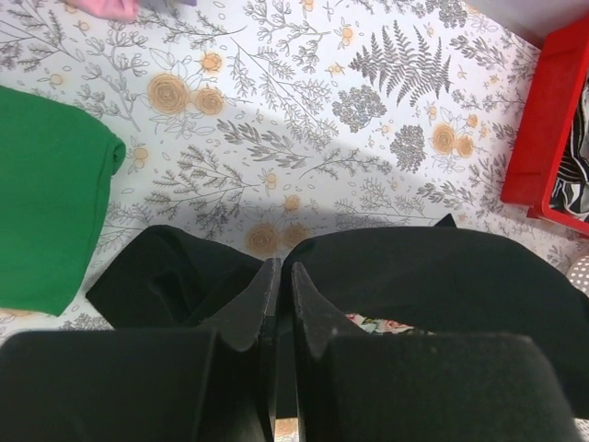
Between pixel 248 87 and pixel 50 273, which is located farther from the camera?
pixel 248 87

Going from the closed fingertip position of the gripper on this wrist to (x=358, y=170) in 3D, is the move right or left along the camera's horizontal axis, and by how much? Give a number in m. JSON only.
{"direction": "right", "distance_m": 0.090}

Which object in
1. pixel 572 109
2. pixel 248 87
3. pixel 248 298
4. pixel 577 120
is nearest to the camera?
pixel 248 298

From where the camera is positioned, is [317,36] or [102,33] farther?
[317,36]

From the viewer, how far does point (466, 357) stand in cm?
3.2

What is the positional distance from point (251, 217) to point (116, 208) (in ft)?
0.454

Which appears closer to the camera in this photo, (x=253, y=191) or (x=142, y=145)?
(x=142, y=145)

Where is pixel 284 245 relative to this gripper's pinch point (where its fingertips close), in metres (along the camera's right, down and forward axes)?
(-0.001, 0.007, 0.274)

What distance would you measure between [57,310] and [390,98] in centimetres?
43.0

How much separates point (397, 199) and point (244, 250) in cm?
21.3

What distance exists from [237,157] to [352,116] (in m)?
0.151

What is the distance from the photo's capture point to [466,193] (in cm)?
51.8

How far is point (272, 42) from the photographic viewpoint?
0.388 m

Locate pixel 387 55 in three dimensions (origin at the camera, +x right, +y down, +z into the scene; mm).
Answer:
(124, -208, 442)

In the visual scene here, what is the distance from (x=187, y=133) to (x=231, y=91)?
2.53 inches

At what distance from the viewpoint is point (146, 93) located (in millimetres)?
350

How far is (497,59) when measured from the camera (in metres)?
0.507

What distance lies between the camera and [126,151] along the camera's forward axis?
13.75 inches

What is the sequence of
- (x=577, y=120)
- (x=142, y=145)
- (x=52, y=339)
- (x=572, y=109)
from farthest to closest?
(x=577, y=120) → (x=572, y=109) → (x=142, y=145) → (x=52, y=339)

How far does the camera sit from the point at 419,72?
0.461 metres

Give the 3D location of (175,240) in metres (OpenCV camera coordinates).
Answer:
(-0.104, 0.015, 0.336)

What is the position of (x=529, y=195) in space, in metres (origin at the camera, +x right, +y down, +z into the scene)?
(0.334, -0.040, 0.492)

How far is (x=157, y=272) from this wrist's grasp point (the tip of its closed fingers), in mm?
230

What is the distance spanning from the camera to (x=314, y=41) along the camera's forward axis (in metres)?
0.405

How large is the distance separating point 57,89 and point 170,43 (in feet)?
0.369

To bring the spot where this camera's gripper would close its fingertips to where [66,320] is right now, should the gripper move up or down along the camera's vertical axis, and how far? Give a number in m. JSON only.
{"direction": "down", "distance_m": 0.076}

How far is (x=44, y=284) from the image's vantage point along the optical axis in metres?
0.317
